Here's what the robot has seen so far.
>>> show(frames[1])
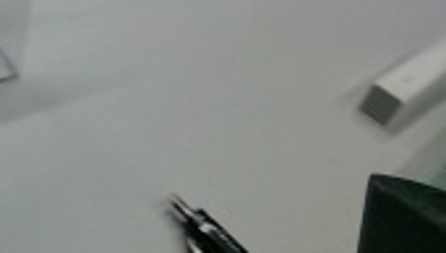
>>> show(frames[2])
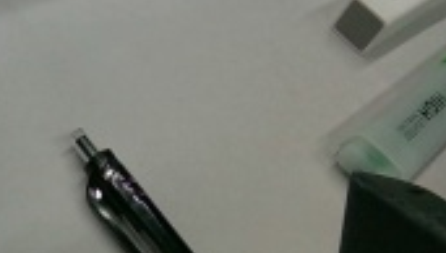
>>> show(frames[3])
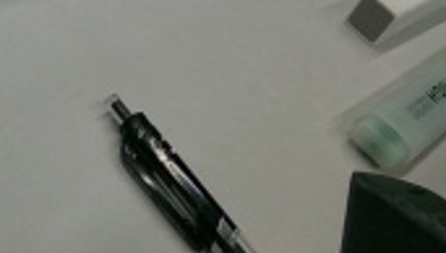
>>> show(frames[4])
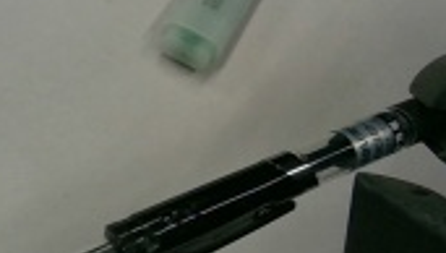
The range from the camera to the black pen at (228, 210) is thirteen centimetres.
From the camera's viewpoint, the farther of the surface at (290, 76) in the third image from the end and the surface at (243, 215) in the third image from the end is the surface at (290, 76) in the third image from the end.
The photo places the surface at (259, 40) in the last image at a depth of twenty-five centimetres.
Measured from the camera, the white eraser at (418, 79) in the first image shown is thirty-two centimetres away.
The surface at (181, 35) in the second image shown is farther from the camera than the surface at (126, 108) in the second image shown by three centimetres.
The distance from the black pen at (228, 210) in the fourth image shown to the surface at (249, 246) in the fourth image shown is seven centimetres.
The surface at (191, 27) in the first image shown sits thirty-three centimetres from the camera.
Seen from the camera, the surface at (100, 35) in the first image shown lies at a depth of thirty centimetres.
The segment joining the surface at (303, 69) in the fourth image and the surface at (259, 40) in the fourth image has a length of two centimetres.
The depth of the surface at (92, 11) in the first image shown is thirty-one centimetres.
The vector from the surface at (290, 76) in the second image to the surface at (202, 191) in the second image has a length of seven centimetres.
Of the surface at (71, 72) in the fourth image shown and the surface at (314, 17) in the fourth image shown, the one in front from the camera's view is the surface at (71, 72) in the fourth image shown.
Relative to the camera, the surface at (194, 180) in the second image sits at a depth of nineteen centimetres.
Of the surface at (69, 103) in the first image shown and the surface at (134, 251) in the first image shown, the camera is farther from the surface at (69, 103) in the first image shown.
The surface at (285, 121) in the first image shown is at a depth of twenty-nine centimetres.
